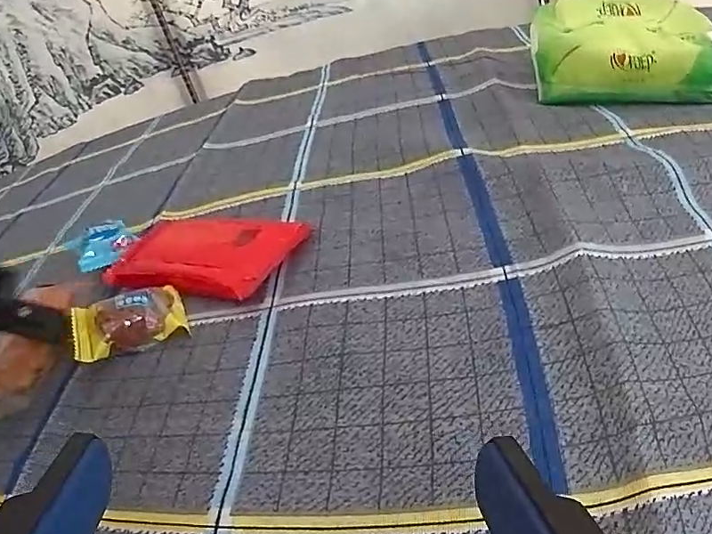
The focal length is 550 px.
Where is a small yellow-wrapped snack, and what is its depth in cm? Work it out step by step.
Pixel: (127, 321)
Opposite edges: (119, 293), (134, 350)
Apparent size = √((134 - 119)² + (350 - 293)²) = 59 px
True size ≈ 2.8 cm
Depth = focal length · true size / apparent size = 550 · 2.8 / 59 = 26.1 cm
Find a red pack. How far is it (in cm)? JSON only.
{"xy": [206, 257], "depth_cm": 28.0}
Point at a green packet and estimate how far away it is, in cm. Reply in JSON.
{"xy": [597, 48], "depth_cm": 28.2}
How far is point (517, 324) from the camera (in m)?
0.191
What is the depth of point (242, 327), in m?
0.246
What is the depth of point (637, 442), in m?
0.135
